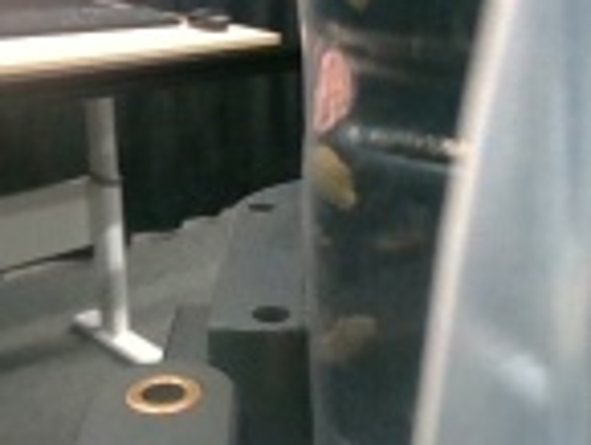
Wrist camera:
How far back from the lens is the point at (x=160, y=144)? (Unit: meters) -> roughly 2.51 m
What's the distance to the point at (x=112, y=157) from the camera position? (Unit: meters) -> roughly 1.85 m
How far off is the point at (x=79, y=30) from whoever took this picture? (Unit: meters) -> roughly 1.50 m
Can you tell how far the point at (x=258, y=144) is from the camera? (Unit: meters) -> roughly 2.73 m
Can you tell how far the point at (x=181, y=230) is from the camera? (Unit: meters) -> roughly 2.65 m
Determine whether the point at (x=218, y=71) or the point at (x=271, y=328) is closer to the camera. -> the point at (x=271, y=328)
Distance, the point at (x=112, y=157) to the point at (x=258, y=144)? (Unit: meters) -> roughly 0.92 m
